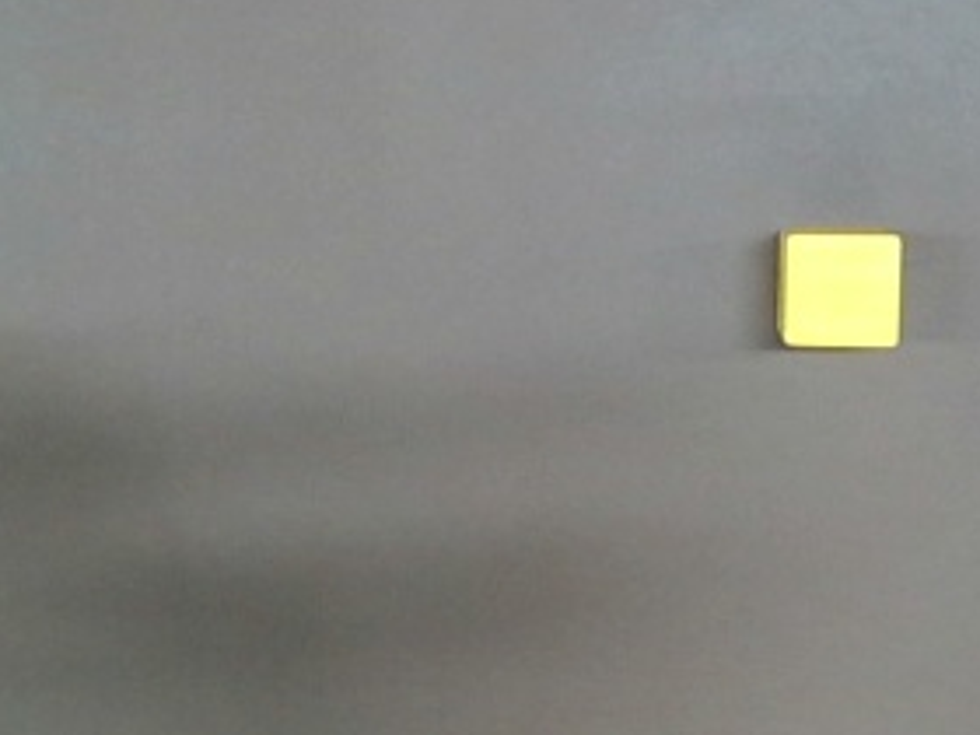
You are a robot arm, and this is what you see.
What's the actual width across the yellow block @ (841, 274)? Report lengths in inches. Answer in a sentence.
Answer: For the yellow block @ (841, 274), the width is 2.1in.
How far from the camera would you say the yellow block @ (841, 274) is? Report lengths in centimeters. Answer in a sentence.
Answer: From where the picture was taken, the yellow block @ (841, 274) is about 61.0cm away.
